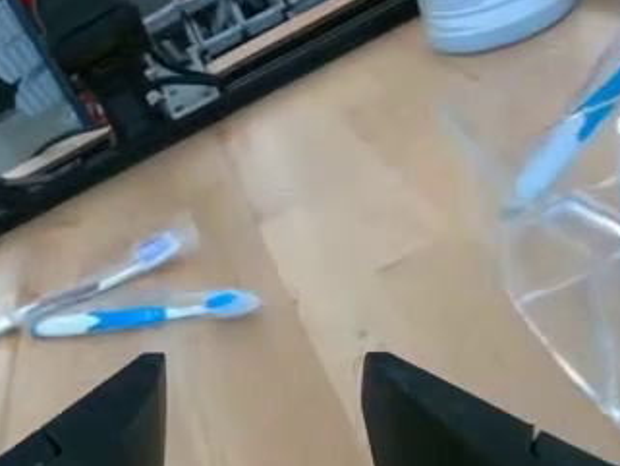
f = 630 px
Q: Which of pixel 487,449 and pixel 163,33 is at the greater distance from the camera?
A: Pixel 163,33.
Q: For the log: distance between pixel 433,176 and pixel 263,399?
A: 17.6 cm.
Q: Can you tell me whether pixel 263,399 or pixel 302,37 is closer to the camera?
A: Pixel 263,399.
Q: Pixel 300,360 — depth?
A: 30.5 cm.
